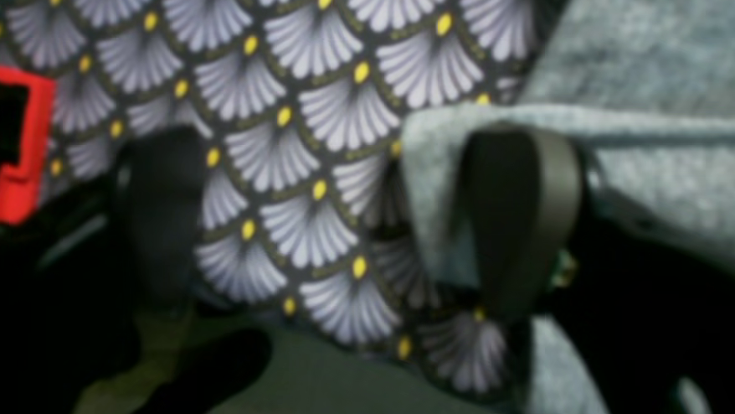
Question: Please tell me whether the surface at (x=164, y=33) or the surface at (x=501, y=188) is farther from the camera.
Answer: surface at (x=164, y=33)

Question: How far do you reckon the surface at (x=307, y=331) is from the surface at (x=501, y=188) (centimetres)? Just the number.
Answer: 9.6

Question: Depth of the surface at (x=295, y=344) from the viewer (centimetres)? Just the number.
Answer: 98.6

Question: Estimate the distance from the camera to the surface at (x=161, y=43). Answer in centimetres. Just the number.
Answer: 15.6

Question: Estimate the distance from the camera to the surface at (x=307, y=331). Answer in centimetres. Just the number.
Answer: 15.7

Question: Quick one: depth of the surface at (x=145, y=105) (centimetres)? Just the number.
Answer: 15.8

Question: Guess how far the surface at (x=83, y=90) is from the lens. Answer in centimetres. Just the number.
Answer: 16.1

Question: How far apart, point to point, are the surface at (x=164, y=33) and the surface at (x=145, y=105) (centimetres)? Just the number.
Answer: 2.6

